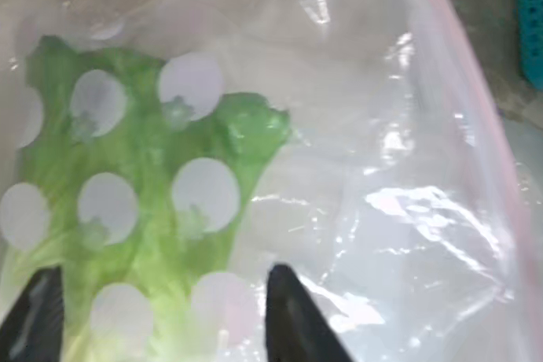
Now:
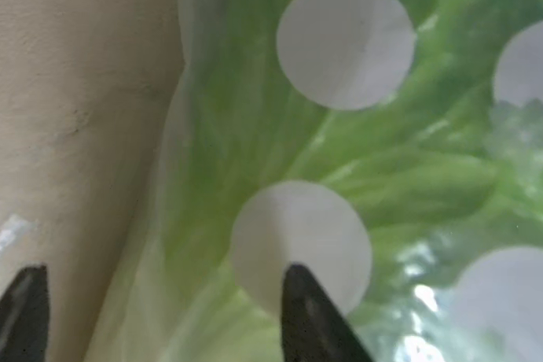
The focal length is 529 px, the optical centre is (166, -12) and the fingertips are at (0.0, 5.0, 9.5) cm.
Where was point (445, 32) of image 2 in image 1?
[59, 97]
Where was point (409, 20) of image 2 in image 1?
[40, 98]
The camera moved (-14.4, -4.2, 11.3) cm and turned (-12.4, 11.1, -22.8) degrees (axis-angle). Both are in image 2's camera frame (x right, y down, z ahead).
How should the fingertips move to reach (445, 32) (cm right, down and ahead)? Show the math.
Match in image 1: (59, 97)
Lens distortion: small
Without the rotation = (59, 97) rotated by (12.4, -11.1, 22.8) degrees = (-63, -86)
Shift in x = -63 - 445 = -508 px
Pixels from centre = -63 - 166 = -229 px
Depth = (focal length · move right - pixels from centre · move ahead) / shift = (529 · (-14.4) - (-229) · 11.3) / (-508) = (-7617.6 - (-2587.7)) / (-508) = -5029.9 / (-508) = 9.9 cm
Right of the camera = (x - centre x) · depth / focal length = (445 - 166) · 9.9 / 529 = 5.2 cm
Down from the camera = (y - centre y) · depth / focal length = (32 - (-12)) · 9.9 / 529 = 0.8 cm
Offset = (right, down, depth) - fingertips = (5.2, 0.8, 9.9) - (0.0, 5.0, 9.5) = (5.2, -4.2, 0.4) cm
Would closing now pinch that exact spot? no
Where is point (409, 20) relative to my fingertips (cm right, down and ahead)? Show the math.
Match in image 1: (40, 98)
Lens distortion: small
Without the rotation = (40, 98) rotated by (12.4, -11.1, 22.8) degrees = (-83, -93)
Shift in x = -83 - 409 = -492 px
Pixels from centre = -83 - 166 = -249 px
Depth = (focal length · move right - pixels from centre · move ahead) / shift = (529 · (-14.4) - (-249) · 11.3) / (-492) = (-7617.6 - (-2813.7)) / (-492) = -4803.9 / (-492) = 9.8 cm
Right of the camera = (x - centre x) · depth / focal length = (409 - 166) · 9.8 / 529 = 4.5 cm
Down from the camera = (y - centre y) · depth / focal length = (20 - (-12)) · 9.8 / 529 = 0.6 cm
Offset = (right, down, depth) - fingertips = (4.5, 0.6, 9.8) - (0.0, 5.0, 9.5) = (4.5, -4.4, 0.3) cm
Would closing now pinch that exact spot? no
